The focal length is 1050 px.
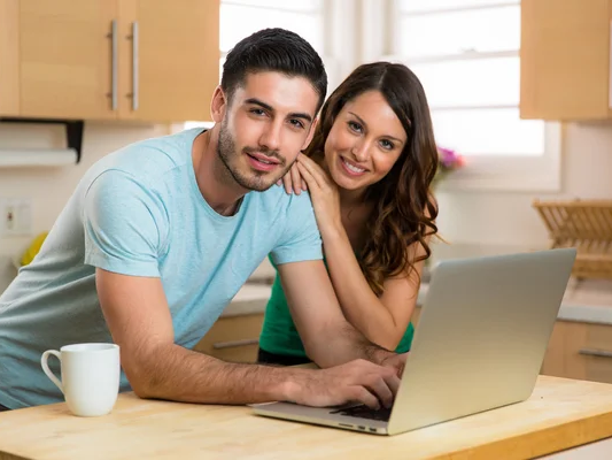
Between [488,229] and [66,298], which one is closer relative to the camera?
[66,298]

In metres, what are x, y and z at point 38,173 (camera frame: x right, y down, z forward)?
(-0.93, -0.20, 3.67)

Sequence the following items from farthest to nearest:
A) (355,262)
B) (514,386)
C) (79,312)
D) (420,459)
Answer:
(355,262)
(79,312)
(514,386)
(420,459)

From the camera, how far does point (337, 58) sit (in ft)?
14.9

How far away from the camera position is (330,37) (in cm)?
455

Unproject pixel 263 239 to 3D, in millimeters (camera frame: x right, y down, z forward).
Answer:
(-83, 19, 2064)

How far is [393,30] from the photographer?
455cm

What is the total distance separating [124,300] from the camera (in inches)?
66.0

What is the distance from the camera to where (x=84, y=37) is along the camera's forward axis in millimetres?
3351

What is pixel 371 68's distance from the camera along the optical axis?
8.36ft

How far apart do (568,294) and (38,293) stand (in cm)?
211

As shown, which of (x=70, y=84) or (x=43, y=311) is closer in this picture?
(x=43, y=311)

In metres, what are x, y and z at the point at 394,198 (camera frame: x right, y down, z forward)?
(0.21, -0.08, 2.54)

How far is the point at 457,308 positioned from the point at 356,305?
931 millimetres

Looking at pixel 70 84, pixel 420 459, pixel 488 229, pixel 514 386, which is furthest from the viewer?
pixel 488 229

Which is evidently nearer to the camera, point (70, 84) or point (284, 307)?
point (284, 307)

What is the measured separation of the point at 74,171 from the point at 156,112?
431 mm

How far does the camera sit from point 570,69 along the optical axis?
141 inches

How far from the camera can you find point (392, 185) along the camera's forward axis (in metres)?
2.55

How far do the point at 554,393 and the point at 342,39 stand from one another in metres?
3.02

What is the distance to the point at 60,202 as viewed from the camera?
12.2 feet

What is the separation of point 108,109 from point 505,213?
1.62 meters

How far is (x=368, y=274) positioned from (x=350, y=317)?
0.60 feet
